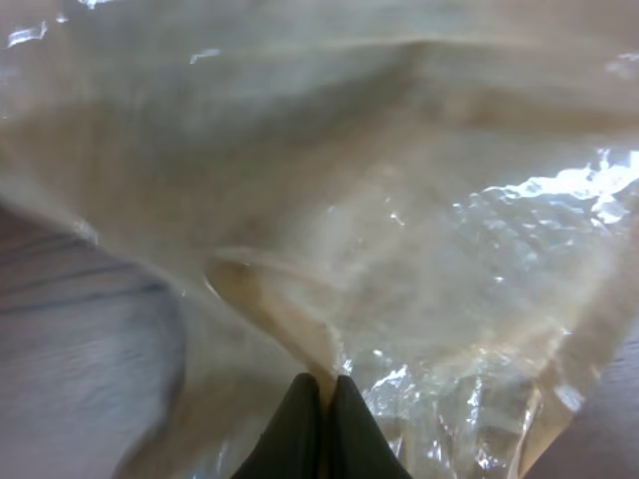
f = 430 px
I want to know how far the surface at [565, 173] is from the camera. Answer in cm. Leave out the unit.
12.5

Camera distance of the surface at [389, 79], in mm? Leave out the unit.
117

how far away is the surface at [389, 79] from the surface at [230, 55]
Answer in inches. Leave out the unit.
1.7

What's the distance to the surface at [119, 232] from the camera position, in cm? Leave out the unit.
14.4

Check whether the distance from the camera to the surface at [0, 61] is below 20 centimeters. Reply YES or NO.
YES

